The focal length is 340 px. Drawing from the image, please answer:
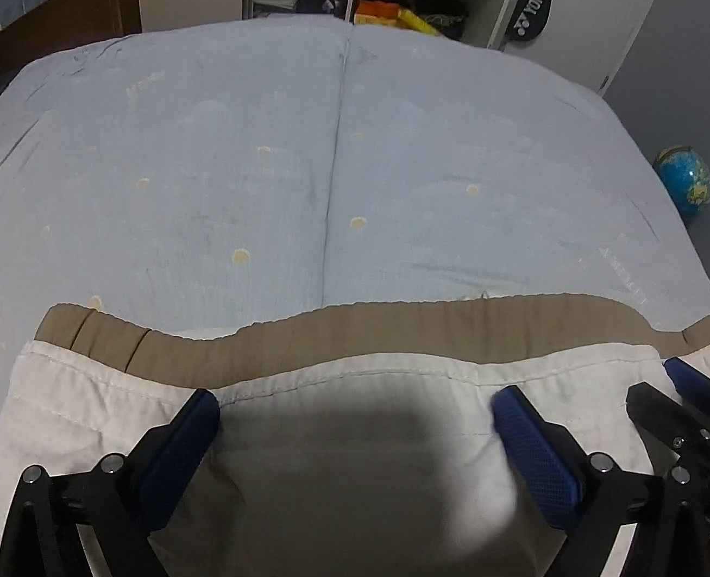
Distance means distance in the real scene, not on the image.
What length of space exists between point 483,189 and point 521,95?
0.775ft

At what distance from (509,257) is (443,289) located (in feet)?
0.20

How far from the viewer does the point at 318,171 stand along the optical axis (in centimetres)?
23.6

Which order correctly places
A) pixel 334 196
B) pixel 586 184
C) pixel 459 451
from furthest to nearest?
pixel 586 184, pixel 334 196, pixel 459 451

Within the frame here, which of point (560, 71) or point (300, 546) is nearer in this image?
point (300, 546)

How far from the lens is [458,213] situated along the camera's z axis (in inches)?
9.07

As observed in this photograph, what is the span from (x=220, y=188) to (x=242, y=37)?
32.5cm

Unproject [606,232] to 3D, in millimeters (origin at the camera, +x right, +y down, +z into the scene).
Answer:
(232, -54, 242)

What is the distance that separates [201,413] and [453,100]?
357mm

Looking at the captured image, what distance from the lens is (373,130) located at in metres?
0.27

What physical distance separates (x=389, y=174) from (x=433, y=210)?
0.147 ft

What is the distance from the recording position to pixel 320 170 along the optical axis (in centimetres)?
23.7

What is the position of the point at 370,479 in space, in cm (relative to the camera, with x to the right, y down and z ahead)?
(0.5, 6.2, 9.6)

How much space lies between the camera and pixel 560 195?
253 millimetres

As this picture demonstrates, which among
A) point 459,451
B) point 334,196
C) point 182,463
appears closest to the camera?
point 182,463

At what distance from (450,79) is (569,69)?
67.30 inches

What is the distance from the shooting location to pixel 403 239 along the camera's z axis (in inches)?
8.43

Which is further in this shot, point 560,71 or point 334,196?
point 560,71

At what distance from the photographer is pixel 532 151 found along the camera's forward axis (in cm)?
27.9

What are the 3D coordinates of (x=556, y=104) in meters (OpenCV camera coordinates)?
(0.291, -0.271, 0.366)

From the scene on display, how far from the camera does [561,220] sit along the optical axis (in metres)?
0.24

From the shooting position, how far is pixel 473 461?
0.10 metres

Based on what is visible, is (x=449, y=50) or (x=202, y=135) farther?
(x=449, y=50)
